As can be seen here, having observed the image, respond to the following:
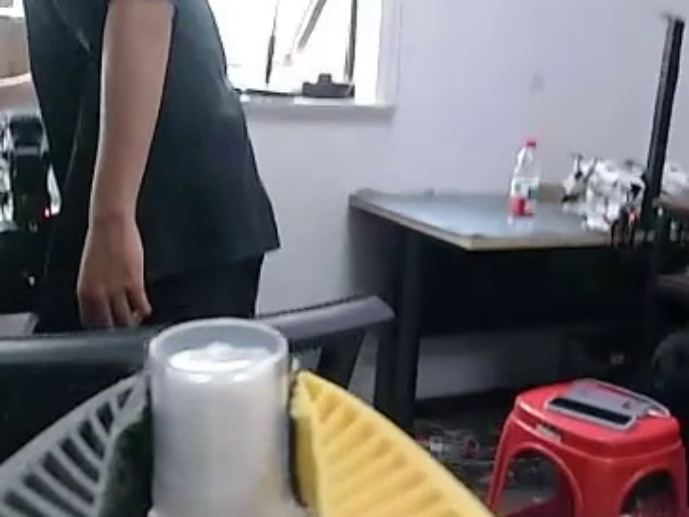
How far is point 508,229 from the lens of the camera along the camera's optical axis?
182.3 cm

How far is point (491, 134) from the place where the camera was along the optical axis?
232.5cm

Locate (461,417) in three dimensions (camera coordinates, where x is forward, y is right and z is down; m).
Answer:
(2.248, 0.295, 0.406)

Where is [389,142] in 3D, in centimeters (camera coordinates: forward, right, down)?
(223.1, 11.8, -30.2)

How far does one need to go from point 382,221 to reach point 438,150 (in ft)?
0.79

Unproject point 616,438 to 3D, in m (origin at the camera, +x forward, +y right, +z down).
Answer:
(1.393, 0.416, 0.277)

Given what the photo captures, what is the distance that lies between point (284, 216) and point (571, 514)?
100.1 centimetres

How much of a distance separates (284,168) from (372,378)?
590 millimetres

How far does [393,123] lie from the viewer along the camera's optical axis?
2.22 m

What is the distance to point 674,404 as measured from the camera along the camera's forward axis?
1.60 meters

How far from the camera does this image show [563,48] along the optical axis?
92.03 inches

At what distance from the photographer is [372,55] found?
7.194ft

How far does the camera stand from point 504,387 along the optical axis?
2.36m

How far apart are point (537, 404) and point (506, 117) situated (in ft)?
3.41

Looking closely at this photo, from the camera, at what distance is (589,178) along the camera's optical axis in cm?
201.5

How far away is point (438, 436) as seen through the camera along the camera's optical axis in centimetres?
212.9
